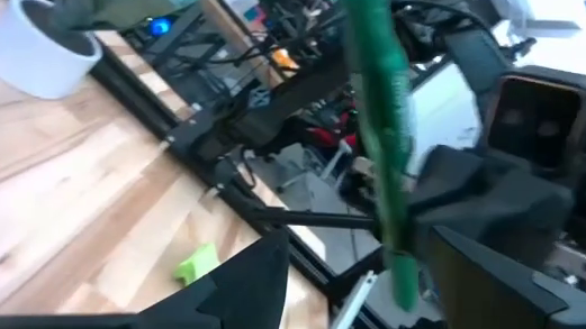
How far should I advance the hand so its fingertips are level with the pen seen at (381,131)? 13mm.
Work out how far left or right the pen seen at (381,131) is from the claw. 8mm to the right.
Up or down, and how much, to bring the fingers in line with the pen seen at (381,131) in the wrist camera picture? 31mm up.
